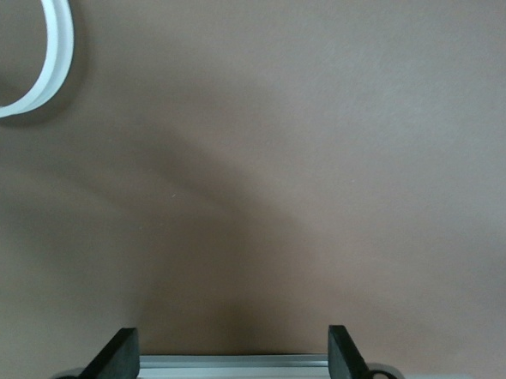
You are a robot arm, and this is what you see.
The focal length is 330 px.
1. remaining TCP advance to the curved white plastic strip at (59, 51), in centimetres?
It's 12cm.
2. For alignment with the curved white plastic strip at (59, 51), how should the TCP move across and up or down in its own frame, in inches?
Move 6in left and 7in up.
